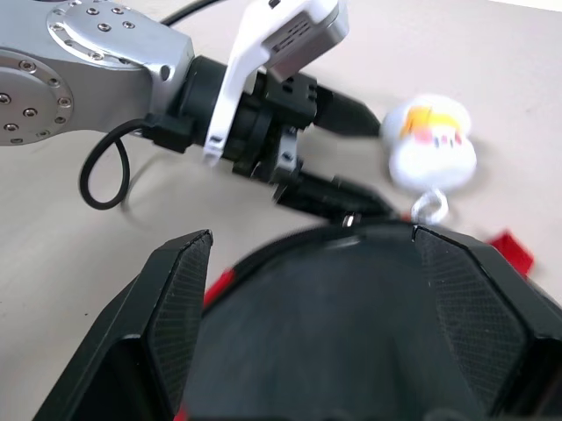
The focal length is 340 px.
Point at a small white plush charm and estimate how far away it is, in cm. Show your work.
Location: (432, 162)
Opposite edges: (389, 168), (473, 149)
Size in the image = sqrt((473 - 389)**2 + (168 - 149)**2) = 86 px
Actual size ~ 5.4 cm
Depth = focal length * actual size / size in the image = 340 * 5.4 / 86 = 21.3 cm
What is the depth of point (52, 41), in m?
0.155
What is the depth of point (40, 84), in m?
0.157
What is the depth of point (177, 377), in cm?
7.1
